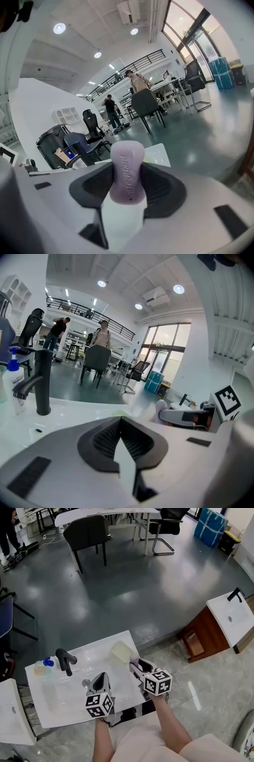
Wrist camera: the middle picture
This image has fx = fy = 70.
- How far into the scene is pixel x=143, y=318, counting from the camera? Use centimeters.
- It's roughly 443.7 centimeters from the lens.
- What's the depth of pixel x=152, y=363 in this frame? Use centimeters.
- 448.5 centimeters or so.
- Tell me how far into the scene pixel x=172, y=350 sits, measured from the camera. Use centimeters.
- That's 361.3 centimeters.
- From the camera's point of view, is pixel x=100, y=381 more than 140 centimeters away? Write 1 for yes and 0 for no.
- 1
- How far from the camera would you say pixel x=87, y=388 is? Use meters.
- Close to 1.243 meters.
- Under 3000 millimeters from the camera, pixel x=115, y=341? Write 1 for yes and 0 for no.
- 0
